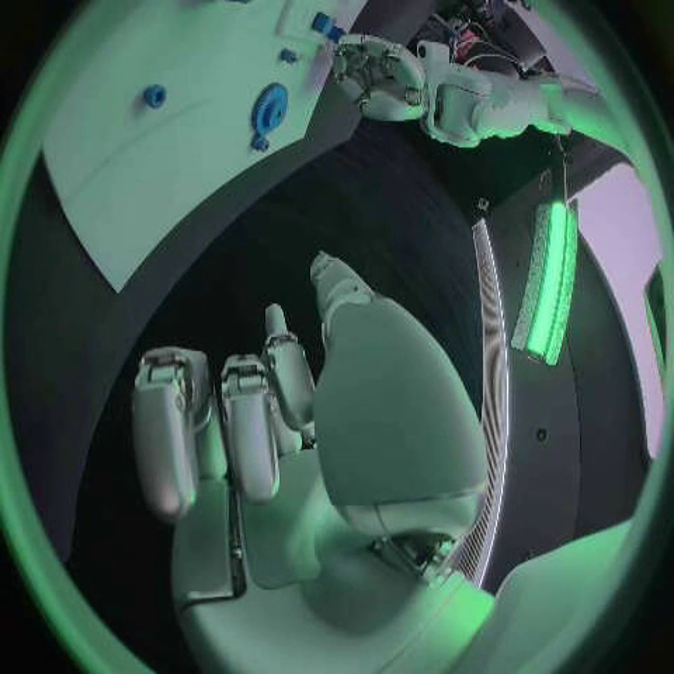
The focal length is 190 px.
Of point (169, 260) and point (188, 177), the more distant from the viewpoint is point (169, 260).
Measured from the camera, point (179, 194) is 0.142 m away.
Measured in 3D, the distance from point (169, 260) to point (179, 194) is 0.083 m.
